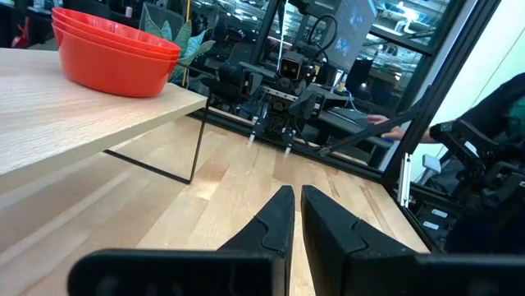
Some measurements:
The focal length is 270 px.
Prompt: Measured only along the gripper's pointing direction, how far away from the fingertips is the small bowl at <79, 33>?
[A] 11cm
[B] 28cm
[C] 17cm
[D] 44cm
Response: C

Prompt: Which direction, left or right, aligns the end effector with the small bowl at <79, 33>?
[A] left
[B] right
Response: A

Prompt: Am I supposed to move up or down in my camera frame to point at the small bowl at <79, 33>?
[A] up
[B] down
Response: A

